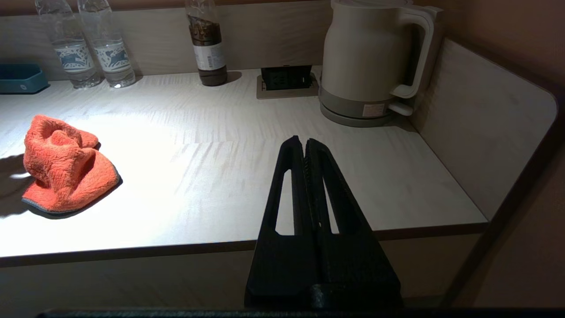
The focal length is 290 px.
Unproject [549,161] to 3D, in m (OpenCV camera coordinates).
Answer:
(0.251, 0.001, 0.269)

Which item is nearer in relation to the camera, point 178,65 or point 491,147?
point 491,147

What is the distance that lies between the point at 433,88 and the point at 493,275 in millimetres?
261

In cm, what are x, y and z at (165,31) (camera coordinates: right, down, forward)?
(-27.5, -30.0, 66.0)

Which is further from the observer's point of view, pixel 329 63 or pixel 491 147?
pixel 329 63

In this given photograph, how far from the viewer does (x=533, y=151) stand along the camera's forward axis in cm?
27.2

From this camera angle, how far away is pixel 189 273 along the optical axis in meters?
0.345

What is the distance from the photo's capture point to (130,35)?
2.168 ft

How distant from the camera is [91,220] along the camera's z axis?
0.351 meters

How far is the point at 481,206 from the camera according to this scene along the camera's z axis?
1.141 feet

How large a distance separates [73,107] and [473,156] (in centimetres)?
72.9

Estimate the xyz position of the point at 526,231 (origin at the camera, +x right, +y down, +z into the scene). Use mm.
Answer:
(258, 75, 303)

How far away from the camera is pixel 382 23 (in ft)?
1.312

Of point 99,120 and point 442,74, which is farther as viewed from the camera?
point 99,120

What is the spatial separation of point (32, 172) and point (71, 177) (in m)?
0.060

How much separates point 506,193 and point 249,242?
0.288m

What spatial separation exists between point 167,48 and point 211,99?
20.7 cm

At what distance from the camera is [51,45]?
666mm

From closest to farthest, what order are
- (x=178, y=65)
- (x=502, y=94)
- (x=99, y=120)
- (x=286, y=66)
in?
(x=502, y=94)
(x=99, y=120)
(x=286, y=66)
(x=178, y=65)

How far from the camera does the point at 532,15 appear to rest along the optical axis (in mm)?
280

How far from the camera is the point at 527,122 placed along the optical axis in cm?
27.5

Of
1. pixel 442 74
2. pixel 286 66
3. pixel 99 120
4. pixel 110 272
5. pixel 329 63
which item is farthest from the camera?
pixel 286 66

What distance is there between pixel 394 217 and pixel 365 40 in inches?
9.99
